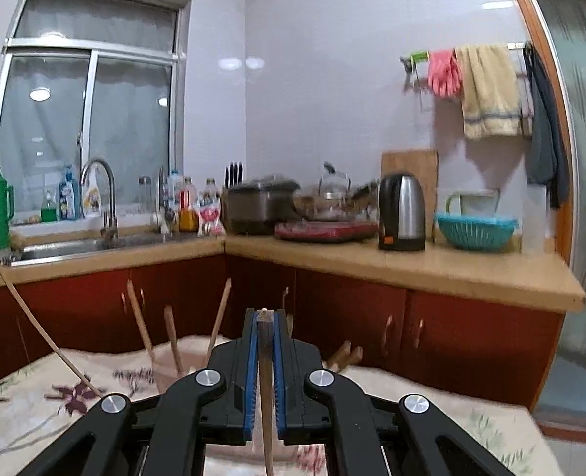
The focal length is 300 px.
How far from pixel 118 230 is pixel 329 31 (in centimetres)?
148.4

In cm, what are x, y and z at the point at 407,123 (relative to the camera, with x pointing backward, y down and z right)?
(-114.6, -47.8, 48.8)

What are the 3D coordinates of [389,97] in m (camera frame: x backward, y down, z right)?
(-1.185, -0.614, 0.431)

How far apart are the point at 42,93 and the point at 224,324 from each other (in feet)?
5.089

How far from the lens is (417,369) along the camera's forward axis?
0.642 metres

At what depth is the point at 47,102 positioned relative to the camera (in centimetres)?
110.1

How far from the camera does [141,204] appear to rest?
1.503 m

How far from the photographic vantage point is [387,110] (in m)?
1.200

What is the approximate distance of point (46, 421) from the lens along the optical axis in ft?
1.005

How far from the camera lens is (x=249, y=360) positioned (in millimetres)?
86

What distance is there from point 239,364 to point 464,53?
123.4 cm

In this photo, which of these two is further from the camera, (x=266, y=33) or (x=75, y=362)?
(x=266, y=33)

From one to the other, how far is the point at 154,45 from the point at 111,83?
0.416 meters

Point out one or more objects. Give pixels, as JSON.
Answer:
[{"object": "floral tablecloth", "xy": [20, 418]}]

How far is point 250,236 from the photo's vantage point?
3.991 feet

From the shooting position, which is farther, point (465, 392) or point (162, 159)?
point (162, 159)

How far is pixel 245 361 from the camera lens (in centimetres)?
8.6

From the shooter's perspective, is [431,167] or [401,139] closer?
[431,167]
